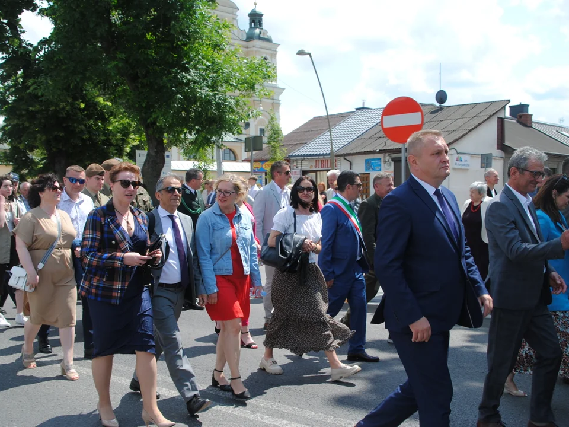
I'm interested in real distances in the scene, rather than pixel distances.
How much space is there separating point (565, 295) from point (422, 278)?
2188mm

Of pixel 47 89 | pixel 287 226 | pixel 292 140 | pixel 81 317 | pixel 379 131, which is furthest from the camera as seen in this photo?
pixel 292 140

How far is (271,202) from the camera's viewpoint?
756 centimetres

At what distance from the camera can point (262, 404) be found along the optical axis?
4631mm

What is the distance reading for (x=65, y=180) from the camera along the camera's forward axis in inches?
241

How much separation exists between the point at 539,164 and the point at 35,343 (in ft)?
18.8

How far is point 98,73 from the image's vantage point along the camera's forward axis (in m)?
16.3

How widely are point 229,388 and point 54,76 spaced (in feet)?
48.0

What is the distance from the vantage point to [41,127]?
2212 centimetres

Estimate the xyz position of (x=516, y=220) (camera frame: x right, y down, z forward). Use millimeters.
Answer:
(1575, 50, 3811)

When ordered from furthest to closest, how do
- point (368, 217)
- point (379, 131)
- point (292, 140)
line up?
point (292, 140) → point (379, 131) → point (368, 217)

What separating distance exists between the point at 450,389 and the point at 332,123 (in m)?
37.8

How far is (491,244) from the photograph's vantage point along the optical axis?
401cm

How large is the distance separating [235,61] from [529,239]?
1625cm

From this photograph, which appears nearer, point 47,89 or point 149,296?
point 149,296

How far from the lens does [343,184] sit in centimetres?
591

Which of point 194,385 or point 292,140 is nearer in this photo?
point 194,385

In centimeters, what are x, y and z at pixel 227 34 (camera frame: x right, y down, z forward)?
(-213, -674, 2125)

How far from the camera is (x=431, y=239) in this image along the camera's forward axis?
9.92 feet

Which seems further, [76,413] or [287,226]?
[287,226]

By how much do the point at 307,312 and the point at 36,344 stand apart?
11.4ft

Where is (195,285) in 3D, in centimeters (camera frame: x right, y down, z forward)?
(-72, 59, 461)

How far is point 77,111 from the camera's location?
22.8 meters
